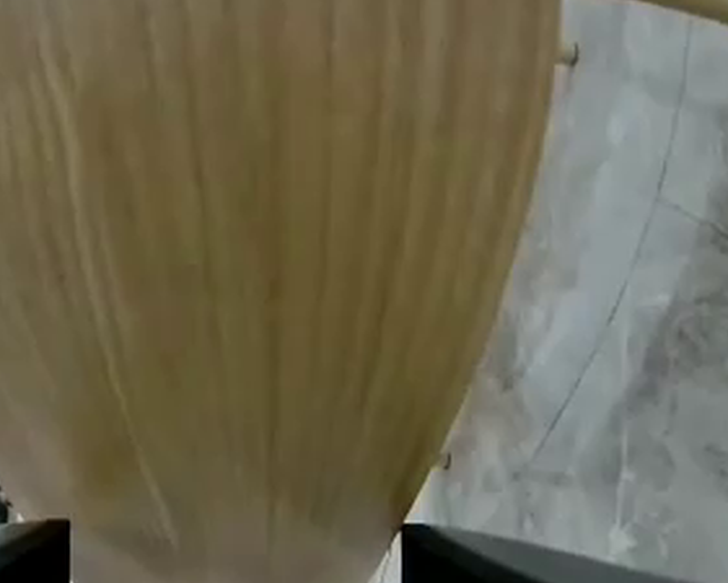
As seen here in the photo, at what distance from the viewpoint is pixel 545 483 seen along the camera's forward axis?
514mm

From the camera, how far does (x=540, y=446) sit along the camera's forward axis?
0.562 m

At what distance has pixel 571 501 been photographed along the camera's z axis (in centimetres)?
44.4

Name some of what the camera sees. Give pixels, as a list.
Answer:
- drawer (172,148)

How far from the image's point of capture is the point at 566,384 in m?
0.553

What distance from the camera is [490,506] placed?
24.87 inches
